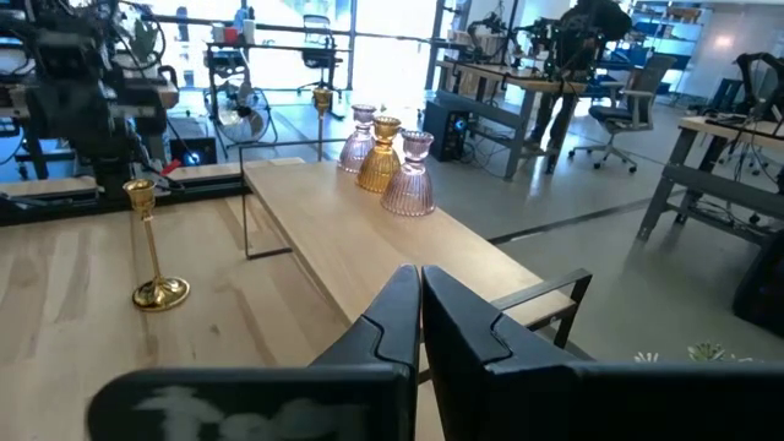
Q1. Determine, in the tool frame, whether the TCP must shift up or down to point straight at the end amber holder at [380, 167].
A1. It's down.

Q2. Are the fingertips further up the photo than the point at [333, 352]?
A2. Yes.

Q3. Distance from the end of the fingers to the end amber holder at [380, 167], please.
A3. Estimated at 0.431m.

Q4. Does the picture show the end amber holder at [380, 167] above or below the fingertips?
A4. In the picture, the end amber holder at [380, 167] is above the fingertips.

